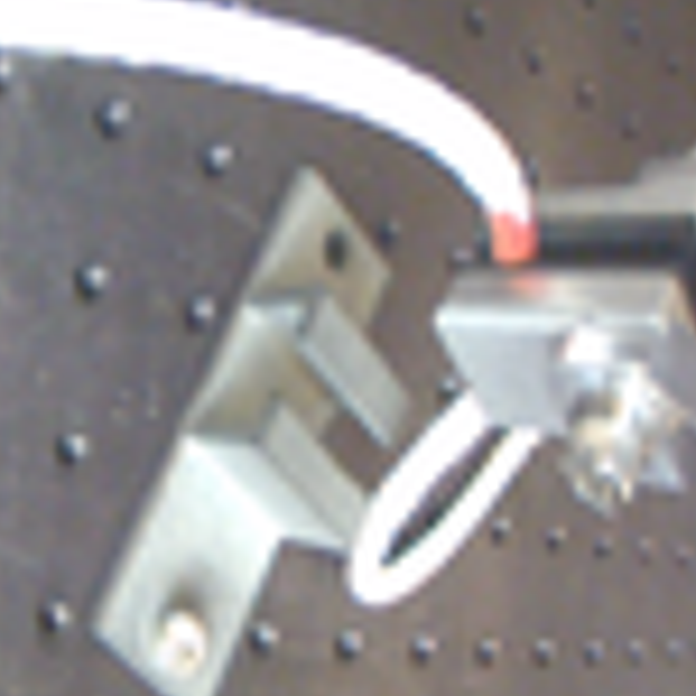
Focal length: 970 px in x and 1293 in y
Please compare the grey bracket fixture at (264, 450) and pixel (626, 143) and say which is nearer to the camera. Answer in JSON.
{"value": "grey bracket fixture at (264, 450)"}
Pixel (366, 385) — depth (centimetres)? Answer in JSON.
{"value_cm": 19.1}
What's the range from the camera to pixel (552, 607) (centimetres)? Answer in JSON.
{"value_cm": 27.1}
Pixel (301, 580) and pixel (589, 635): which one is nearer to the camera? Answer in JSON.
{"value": "pixel (301, 580)"}
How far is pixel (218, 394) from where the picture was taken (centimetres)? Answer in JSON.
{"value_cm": 19.3}
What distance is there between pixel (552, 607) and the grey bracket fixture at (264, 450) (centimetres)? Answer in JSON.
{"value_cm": 12.9}
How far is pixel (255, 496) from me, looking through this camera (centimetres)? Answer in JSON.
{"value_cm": 19.5}
